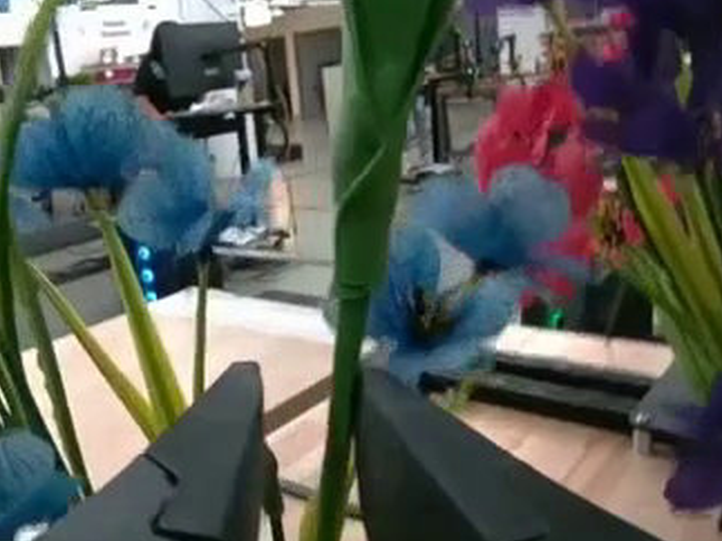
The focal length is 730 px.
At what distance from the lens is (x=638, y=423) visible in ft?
1.828

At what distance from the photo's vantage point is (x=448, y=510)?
0.072m

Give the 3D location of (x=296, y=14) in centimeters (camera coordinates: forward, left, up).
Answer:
(492.2, 45.3, 173.8)

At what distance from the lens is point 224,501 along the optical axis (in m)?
0.065

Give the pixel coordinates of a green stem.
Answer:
[356,206]

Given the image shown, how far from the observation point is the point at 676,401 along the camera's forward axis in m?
0.571

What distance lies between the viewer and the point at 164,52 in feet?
12.632

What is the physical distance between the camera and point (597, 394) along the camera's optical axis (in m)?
0.614

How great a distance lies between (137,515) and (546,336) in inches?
28.62

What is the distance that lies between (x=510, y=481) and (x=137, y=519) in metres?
0.035

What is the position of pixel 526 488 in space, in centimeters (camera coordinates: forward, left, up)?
(7.1, -1.5, -2.1)

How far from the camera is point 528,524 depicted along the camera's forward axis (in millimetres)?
65

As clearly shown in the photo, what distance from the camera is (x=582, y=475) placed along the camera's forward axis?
531 mm
